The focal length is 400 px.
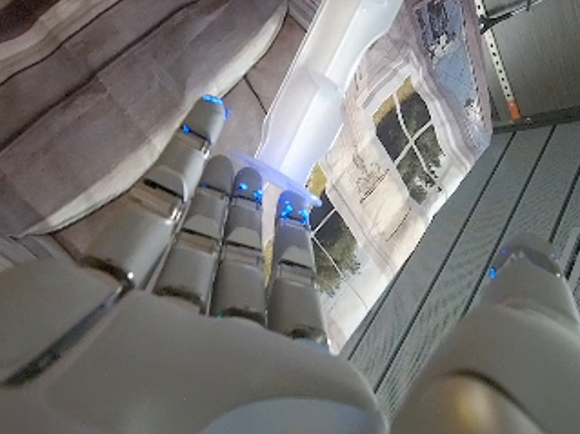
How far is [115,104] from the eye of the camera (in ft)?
1.62

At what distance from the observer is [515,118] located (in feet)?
7.39

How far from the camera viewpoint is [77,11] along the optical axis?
1.603 feet

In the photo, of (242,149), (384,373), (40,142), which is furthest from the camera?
(384,373)

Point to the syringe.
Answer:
[370, 8]

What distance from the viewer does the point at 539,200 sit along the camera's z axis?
1.78 meters

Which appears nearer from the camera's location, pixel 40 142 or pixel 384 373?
pixel 40 142

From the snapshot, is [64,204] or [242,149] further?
[242,149]

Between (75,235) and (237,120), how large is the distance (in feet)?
0.87

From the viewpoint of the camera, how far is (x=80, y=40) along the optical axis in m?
0.49

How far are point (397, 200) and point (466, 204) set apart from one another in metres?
1.26

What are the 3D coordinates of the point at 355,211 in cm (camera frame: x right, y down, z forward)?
(13.4, -1.0, 84.4)

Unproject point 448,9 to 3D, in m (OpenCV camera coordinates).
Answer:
(0.374, -0.455, 0.977)

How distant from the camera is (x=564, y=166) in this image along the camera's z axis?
184.0 centimetres

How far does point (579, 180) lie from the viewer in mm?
1739

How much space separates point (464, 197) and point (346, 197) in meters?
1.43

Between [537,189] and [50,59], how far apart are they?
194.3 centimetres

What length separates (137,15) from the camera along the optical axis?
20.83 inches
